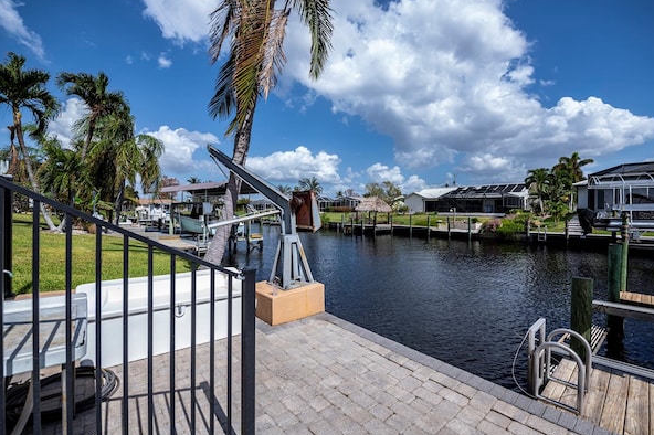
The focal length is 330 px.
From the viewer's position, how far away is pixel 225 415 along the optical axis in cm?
312

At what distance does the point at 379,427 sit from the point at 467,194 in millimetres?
45117

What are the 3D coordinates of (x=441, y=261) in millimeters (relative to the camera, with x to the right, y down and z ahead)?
(6315, 2413, 18231)

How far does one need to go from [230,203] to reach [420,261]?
524 inches

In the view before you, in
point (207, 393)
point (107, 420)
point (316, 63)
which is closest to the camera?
point (107, 420)

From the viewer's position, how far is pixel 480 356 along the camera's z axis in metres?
6.91

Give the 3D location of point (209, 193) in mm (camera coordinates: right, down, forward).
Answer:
(-7681, -1547, 21424)

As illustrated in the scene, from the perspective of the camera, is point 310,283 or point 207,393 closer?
point 207,393

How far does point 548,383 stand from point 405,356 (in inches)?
72.6

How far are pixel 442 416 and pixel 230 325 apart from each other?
7.54 ft

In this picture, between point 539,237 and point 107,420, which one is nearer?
point 107,420

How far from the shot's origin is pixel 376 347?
4575 millimetres

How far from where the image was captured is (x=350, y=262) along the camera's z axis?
18.4m

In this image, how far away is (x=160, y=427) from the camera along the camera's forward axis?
2856 mm

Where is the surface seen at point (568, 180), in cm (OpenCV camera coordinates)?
(2382, -365, 3261)

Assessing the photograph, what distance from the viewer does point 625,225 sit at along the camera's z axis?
11.3m

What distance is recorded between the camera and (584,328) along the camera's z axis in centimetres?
531

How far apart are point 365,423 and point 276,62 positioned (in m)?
6.60

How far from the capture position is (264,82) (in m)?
6.40

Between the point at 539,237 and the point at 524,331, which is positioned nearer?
the point at 524,331

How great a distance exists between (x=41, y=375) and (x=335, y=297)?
8563 mm

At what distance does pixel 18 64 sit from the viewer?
11.9m

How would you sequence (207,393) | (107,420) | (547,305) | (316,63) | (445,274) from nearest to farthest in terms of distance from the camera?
(107,420) < (207,393) < (316,63) < (547,305) < (445,274)
